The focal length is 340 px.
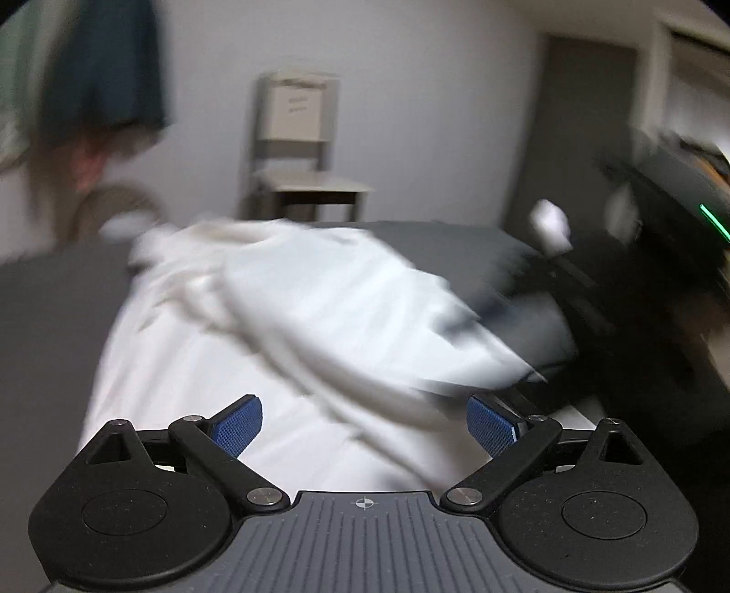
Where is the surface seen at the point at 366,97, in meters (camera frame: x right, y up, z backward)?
(0.006, 1.149, -1.525)

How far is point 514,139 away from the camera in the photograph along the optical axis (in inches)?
84.70

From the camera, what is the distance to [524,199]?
7.571ft

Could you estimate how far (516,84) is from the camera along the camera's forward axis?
6.206 feet

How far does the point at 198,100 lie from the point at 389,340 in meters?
1.477

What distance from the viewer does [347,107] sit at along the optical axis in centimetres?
151.6

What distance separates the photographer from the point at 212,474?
68mm

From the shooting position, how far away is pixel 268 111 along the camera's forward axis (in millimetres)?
1298

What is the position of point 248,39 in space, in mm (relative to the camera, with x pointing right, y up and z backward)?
(-521, 1252, -1092)

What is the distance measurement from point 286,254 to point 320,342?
20.9 centimetres

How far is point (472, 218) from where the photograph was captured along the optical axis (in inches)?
92.59

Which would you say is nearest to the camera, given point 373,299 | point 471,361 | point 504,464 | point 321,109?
point 504,464

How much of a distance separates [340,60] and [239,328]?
5.415 ft

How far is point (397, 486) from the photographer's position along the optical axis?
0.701 ft

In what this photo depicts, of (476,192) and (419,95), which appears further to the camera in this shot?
(476,192)

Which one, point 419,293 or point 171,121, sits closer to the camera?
point 419,293

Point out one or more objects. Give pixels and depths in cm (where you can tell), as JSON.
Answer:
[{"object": "white garment", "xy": [292, 319], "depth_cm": 35.8}, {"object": "chair", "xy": [297, 151], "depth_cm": 150.6}, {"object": "dark grey bed", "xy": [50, 292]}]

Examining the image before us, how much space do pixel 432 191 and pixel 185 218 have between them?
1463 millimetres
